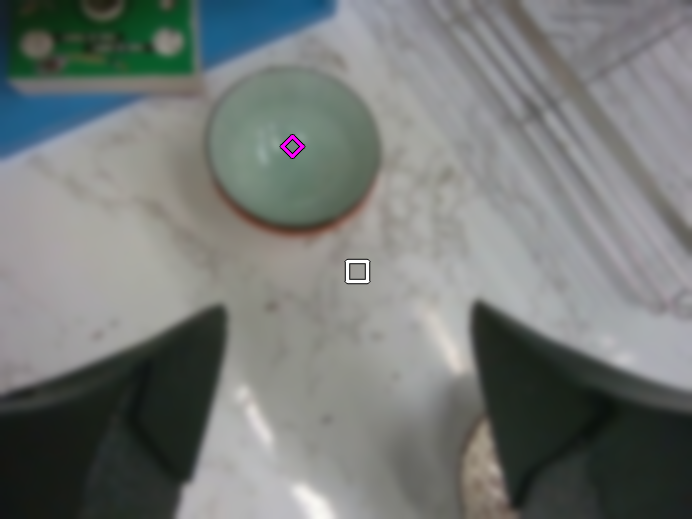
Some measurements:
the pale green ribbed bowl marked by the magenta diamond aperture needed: 11.1 cm
